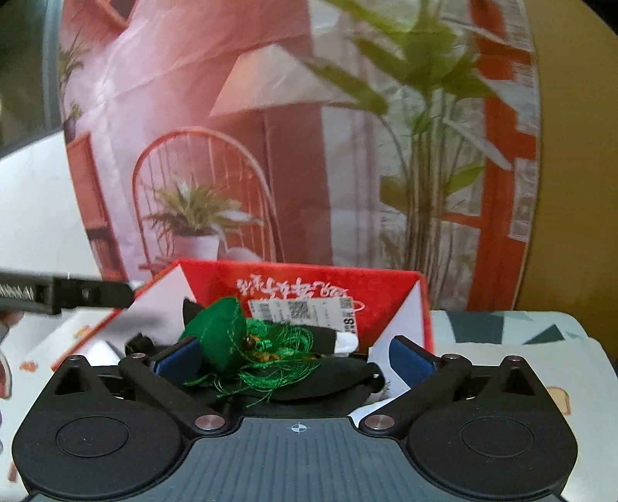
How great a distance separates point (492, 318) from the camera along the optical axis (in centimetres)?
40.6

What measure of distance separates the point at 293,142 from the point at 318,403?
47.6 centimetres

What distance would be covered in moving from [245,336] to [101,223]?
0.847 metres

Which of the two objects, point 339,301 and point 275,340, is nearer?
point 275,340

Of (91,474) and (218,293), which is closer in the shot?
(91,474)

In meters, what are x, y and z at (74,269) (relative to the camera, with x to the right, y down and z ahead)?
(-0.996, 0.001, 1.011)

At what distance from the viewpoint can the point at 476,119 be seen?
0.389m

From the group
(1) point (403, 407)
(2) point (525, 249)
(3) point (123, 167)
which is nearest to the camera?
(1) point (403, 407)

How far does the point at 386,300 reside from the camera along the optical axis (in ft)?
1.025

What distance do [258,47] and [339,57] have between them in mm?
163

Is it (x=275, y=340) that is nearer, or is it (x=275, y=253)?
(x=275, y=340)

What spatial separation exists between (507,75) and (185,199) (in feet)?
2.485

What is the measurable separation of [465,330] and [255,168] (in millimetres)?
500

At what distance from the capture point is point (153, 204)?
70.4cm

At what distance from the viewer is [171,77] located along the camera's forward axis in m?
0.516

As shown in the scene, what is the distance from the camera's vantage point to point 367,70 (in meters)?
0.416

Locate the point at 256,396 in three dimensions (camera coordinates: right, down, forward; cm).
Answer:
(-3.5, 10.7, 22.6)

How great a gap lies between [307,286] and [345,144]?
0.313 metres

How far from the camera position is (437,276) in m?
0.556

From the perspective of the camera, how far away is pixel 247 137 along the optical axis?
549 millimetres

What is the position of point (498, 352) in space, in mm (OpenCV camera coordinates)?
(286, 119, 328)

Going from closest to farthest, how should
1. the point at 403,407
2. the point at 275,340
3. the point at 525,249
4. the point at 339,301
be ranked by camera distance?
1. the point at 403,407
2. the point at 275,340
3. the point at 339,301
4. the point at 525,249

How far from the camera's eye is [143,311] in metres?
0.316
